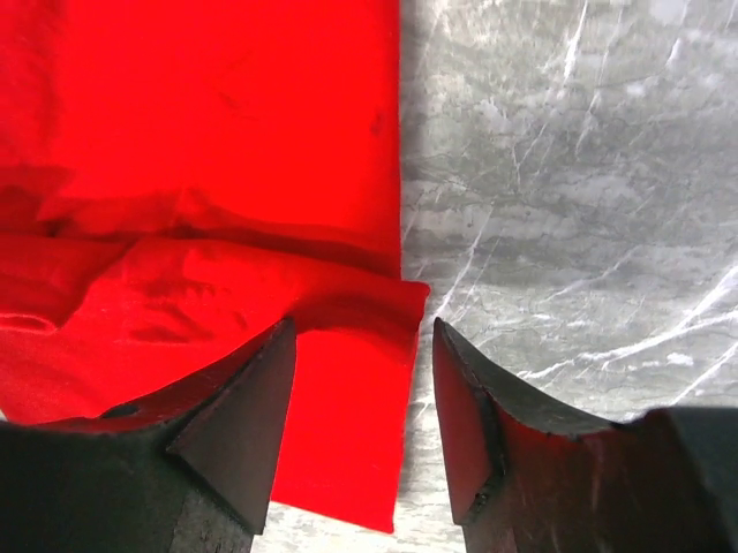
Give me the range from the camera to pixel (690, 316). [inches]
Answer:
6.0 in
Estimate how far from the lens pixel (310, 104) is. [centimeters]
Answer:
13.6 cm
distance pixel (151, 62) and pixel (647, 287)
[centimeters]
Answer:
17.5 cm
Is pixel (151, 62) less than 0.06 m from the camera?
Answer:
no
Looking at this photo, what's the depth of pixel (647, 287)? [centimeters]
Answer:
15.1 cm
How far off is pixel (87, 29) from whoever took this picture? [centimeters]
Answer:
13.8 cm
